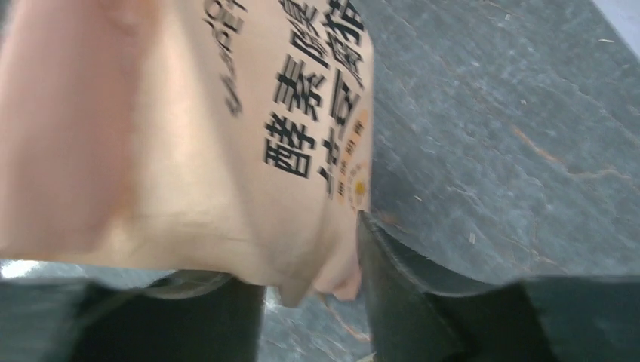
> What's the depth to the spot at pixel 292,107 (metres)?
0.129
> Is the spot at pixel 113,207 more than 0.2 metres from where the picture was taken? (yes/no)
No
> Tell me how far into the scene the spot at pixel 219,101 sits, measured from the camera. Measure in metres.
0.102
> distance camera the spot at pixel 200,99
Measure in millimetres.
96
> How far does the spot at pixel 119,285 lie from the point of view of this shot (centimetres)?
31.7
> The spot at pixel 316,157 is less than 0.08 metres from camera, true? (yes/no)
No
